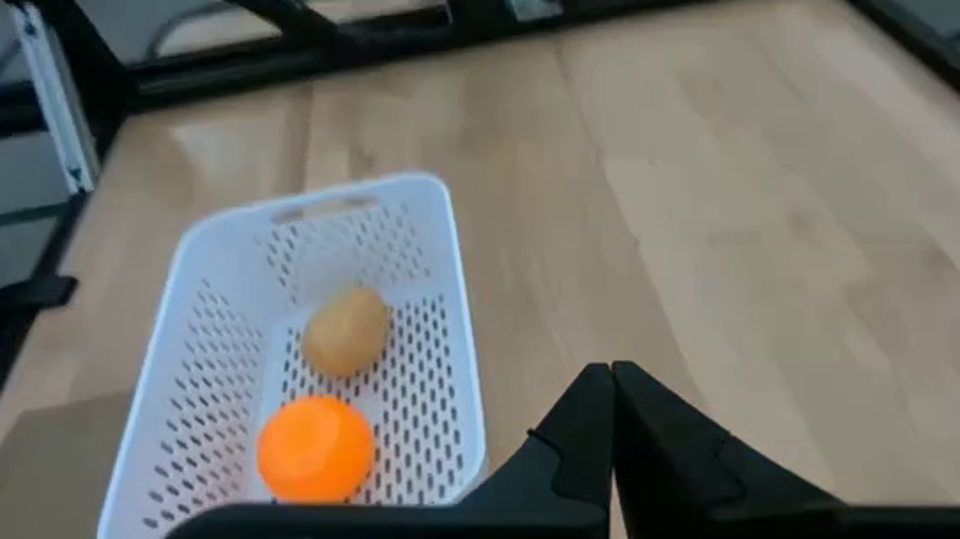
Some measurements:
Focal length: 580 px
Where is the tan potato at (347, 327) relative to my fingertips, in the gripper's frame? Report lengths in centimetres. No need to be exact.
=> Left by 13 cm, down by 8 cm, forward by 19 cm
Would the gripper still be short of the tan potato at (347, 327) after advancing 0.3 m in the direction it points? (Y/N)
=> N
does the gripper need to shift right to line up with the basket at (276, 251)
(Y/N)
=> N
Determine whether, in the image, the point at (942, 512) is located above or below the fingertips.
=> Below
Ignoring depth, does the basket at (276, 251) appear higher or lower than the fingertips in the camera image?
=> Higher
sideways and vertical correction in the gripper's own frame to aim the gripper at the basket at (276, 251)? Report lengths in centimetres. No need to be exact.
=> Left by 18 cm, down by 4 cm
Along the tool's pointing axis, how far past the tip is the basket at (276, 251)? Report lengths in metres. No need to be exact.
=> 0.23 m
